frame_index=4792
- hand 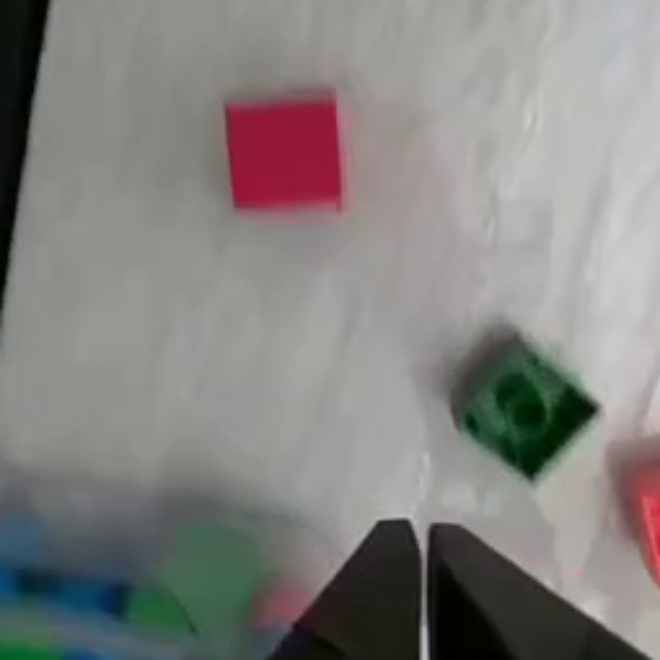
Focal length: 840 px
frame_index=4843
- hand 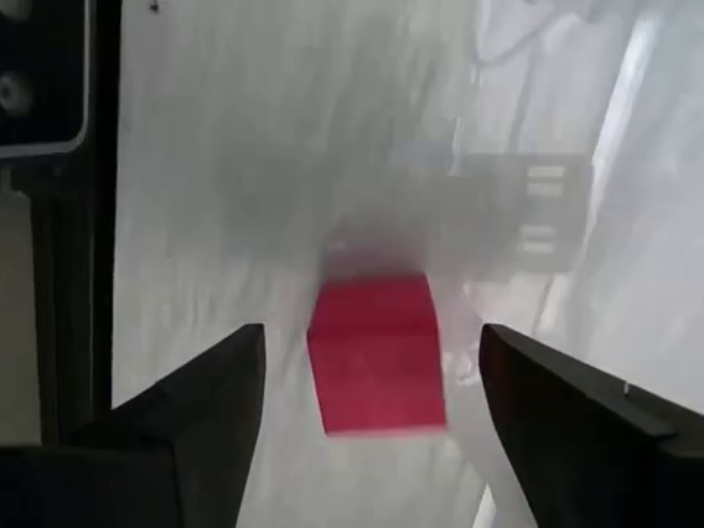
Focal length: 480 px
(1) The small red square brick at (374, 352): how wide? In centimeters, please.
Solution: approx. 2.9 cm
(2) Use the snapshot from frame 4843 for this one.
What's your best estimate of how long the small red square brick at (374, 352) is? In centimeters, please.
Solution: approx. 4.2 cm
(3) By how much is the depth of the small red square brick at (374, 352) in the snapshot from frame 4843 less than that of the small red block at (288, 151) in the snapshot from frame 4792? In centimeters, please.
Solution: 12.2 cm
